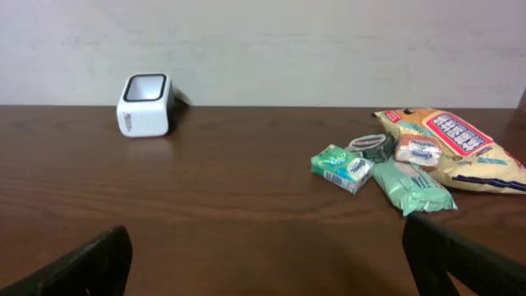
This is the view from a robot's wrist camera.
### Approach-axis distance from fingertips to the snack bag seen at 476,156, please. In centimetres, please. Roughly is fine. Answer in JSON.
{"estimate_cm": 25}

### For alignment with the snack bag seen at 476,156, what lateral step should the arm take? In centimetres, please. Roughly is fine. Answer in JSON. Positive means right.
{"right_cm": 29}

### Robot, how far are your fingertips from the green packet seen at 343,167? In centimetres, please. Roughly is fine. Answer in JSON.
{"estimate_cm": 30}

